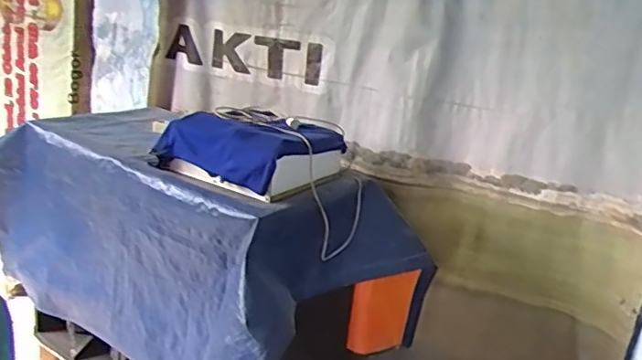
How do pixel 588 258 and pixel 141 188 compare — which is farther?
pixel 588 258

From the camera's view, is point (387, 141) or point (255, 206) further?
point (387, 141)

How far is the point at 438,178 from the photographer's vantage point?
85.40 inches

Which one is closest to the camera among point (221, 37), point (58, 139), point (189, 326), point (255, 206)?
point (255, 206)

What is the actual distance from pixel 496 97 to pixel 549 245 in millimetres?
550

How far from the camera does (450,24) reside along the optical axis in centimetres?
208.2

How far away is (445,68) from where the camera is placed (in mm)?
2078

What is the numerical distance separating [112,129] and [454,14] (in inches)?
50.53

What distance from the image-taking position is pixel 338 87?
91.83 inches

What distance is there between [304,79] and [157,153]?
0.794m

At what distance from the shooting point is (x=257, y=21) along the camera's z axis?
96.83 inches

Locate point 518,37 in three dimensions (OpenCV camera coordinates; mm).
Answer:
(633, -460, 1898)

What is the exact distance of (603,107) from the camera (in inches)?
73.79

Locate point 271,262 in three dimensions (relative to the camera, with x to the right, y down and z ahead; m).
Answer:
(-0.134, 0.223, 1.589)

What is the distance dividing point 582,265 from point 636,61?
0.704m

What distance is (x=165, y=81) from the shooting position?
2829mm

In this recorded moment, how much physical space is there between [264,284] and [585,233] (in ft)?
3.669

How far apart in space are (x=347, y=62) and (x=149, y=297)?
113.0cm

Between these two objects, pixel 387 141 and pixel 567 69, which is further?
pixel 387 141

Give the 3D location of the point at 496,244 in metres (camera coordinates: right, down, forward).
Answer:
(0.641, 0.236, 2.162)

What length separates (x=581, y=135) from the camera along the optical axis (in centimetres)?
193.4

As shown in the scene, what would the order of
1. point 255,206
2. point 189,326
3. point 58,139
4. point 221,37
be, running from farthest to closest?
point 221,37 → point 58,139 → point 189,326 → point 255,206

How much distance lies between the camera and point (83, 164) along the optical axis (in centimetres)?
193.9
